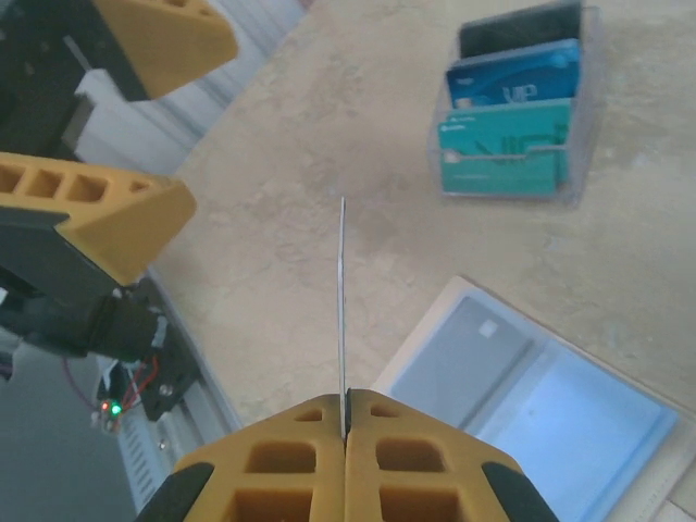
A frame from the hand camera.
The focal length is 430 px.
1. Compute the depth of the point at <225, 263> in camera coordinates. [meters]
0.484 meters
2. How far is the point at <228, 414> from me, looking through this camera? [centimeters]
37.8 centimeters
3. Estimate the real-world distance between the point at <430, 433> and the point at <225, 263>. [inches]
17.3 inches
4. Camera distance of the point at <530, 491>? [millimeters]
57 millimeters
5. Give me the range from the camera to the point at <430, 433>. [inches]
2.8 inches
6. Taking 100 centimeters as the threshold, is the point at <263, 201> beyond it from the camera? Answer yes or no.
no
